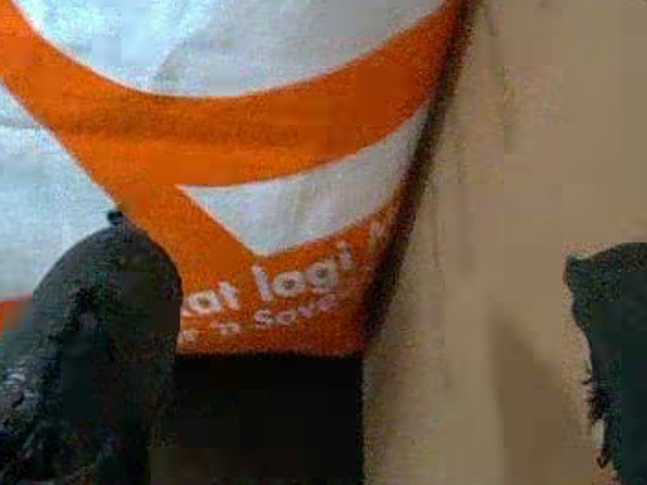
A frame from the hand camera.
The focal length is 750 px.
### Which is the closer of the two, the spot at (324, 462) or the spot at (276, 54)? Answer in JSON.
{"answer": "spot at (276, 54)"}

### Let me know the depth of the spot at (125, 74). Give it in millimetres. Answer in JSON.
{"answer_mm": 207}

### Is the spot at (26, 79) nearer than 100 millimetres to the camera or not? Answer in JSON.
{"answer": false}

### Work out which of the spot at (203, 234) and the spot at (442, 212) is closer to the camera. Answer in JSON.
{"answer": "spot at (442, 212)"}

